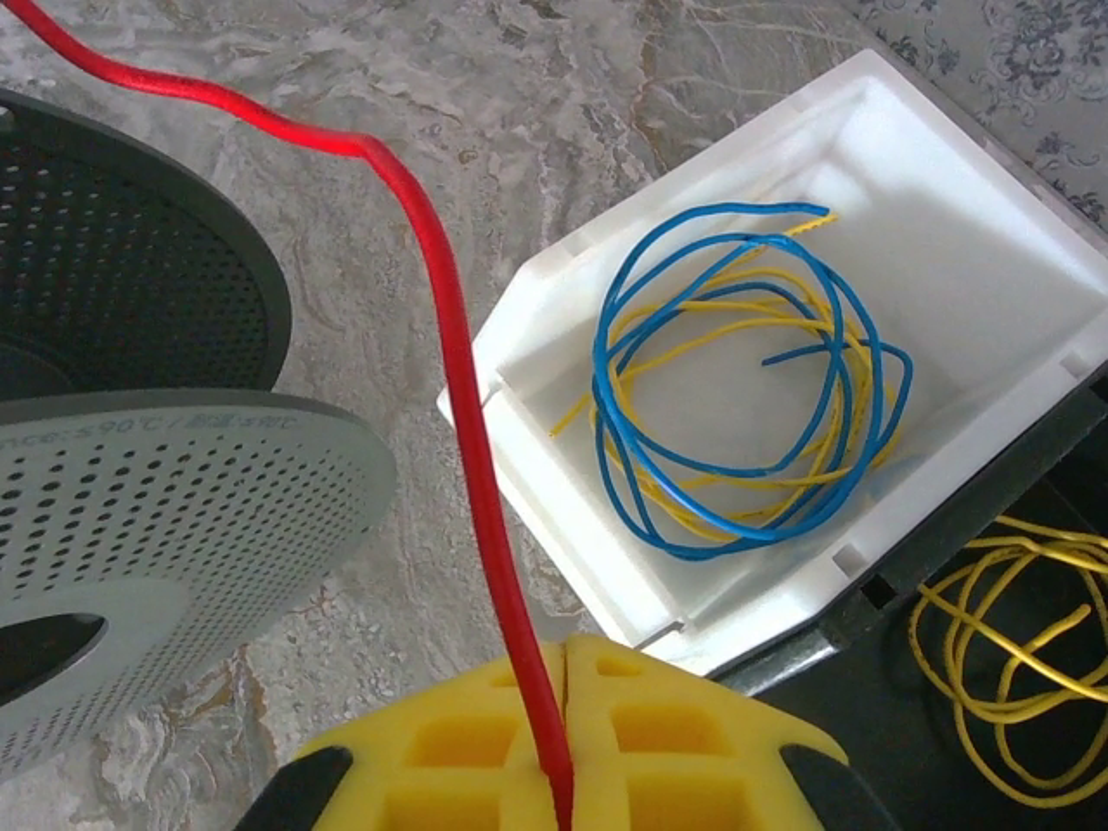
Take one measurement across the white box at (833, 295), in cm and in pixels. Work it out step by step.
True span: about 18.5 cm
Edge pixels: (546, 548), (991, 157)
Span in pixels = sqrt((991 - 546)^2 + (548 - 157)^2) = 592 px
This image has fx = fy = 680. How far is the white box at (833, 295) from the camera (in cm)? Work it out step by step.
Distance = focal length * true span / span in pixels = 680 * 18.5 / 592 = 21.2 cm
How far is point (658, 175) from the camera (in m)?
0.298
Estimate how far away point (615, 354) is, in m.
0.253
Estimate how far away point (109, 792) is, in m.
0.222
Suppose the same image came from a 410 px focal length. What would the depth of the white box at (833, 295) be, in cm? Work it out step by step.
Distance = focal length * true span / span in pixels = 410 * 18.5 / 592 = 12.8 cm
